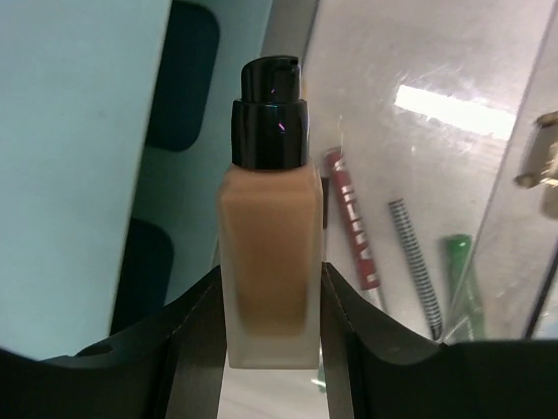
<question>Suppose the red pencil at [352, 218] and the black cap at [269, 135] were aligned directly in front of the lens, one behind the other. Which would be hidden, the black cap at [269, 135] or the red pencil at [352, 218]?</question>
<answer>the red pencil</answer>
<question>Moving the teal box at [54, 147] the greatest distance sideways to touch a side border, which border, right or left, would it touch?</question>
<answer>right</answer>
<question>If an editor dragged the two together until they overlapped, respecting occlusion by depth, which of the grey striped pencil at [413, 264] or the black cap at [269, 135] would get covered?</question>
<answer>the grey striped pencil</answer>
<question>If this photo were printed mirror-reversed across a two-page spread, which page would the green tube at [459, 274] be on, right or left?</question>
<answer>left</answer>
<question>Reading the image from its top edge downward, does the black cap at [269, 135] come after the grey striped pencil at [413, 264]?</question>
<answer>no</answer>
